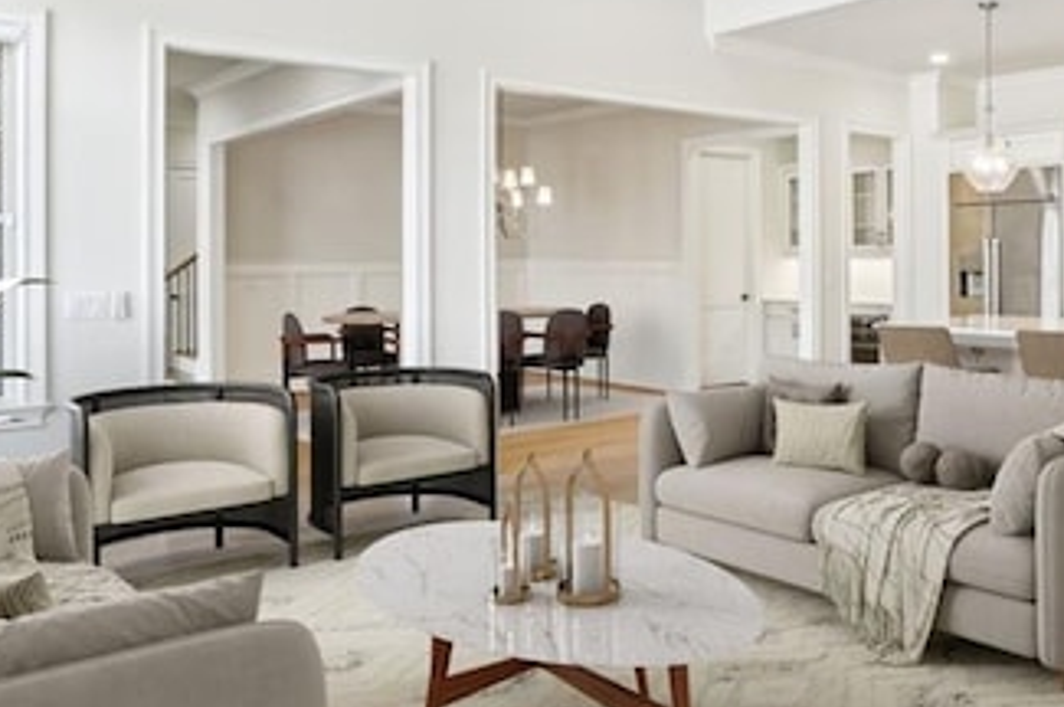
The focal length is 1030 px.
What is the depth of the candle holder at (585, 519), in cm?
248.0
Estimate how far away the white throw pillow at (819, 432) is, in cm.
397.1
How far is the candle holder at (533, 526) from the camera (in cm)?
259.6
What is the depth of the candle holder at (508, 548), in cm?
248.9
